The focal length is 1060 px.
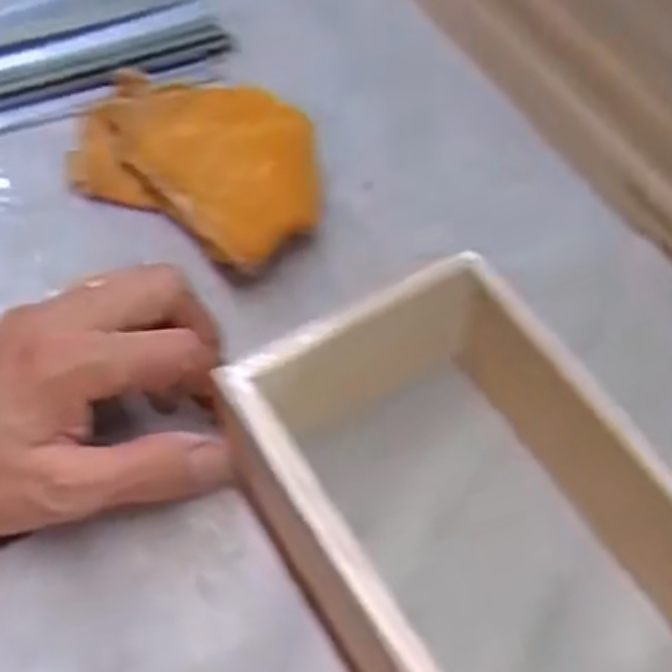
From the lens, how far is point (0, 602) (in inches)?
13.61

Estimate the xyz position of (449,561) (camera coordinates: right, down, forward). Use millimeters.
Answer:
(38, 75, 354)

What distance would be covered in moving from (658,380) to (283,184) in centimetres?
16.6

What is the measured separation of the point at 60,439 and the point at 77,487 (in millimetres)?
18

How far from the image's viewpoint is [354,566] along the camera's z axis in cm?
29.1

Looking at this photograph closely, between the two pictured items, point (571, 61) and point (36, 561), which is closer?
point (36, 561)

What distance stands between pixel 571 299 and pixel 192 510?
171 mm

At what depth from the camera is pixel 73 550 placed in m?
0.358

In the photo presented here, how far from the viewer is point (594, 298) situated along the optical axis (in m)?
0.418

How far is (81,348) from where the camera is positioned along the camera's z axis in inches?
13.48

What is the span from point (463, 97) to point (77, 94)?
0.181 meters

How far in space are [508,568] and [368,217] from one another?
186 mm

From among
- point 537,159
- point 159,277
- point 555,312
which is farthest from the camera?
point 537,159

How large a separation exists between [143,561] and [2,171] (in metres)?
0.213

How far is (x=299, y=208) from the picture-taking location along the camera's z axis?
41.4 centimetres

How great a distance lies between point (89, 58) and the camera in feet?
1.617

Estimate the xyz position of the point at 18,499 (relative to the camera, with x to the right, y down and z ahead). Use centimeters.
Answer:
(-10.1, 5.2, 33.9)

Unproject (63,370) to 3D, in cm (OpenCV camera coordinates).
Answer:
(-8.7, 1.1, 34.0)

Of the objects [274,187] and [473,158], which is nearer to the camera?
[274,187]

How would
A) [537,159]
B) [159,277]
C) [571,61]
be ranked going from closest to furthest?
[159,277]
[537,159]
[571,61]

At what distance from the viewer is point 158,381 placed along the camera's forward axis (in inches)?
14.11

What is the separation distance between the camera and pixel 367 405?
1.243 ft

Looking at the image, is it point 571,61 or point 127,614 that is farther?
point 571,61
